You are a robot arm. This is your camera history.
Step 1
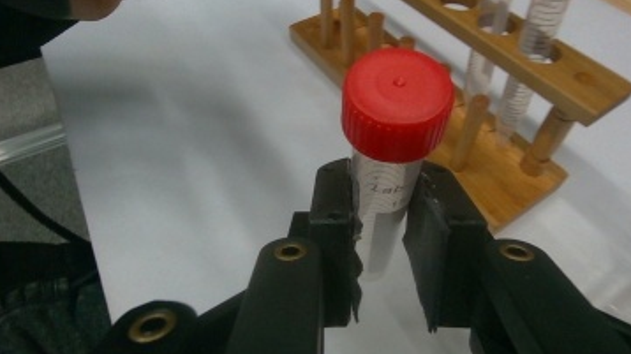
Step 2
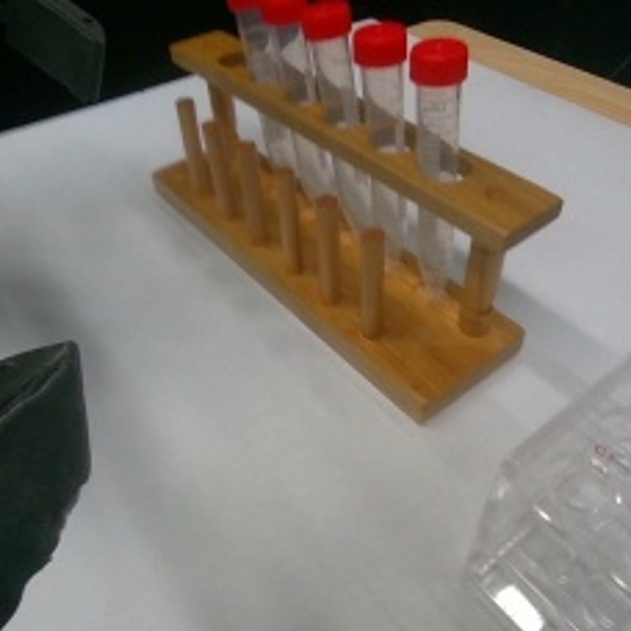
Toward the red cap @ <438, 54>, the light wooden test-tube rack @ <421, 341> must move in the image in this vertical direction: up.
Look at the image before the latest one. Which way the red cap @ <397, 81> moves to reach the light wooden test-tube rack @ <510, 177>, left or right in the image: right.
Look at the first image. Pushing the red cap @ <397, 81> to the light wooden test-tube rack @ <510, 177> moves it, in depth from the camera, farther
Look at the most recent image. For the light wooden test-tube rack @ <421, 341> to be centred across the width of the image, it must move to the left.
